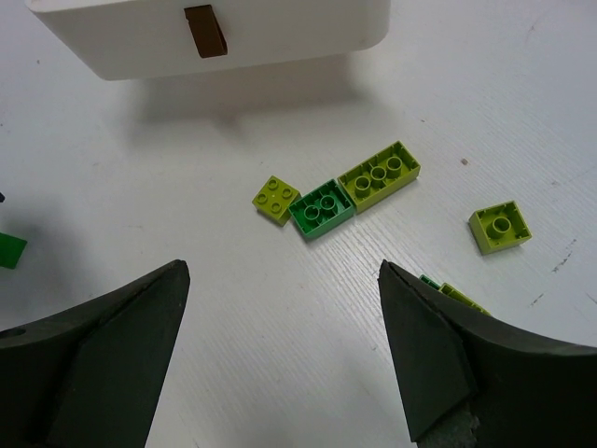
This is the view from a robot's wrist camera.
the single-stud yellow-green block at (498, 228) to the small yellow-green square at (276, 200) dist	18.4 cm.
the spot at pixel (516, 60) distance from lens	34.6 cm.
distance between the spot at pixel (124, 53) and the spot at pixel (516, 60)	35.6 cm.
the small yellow-green square at (276, 200) observed depth	32.2 cm.
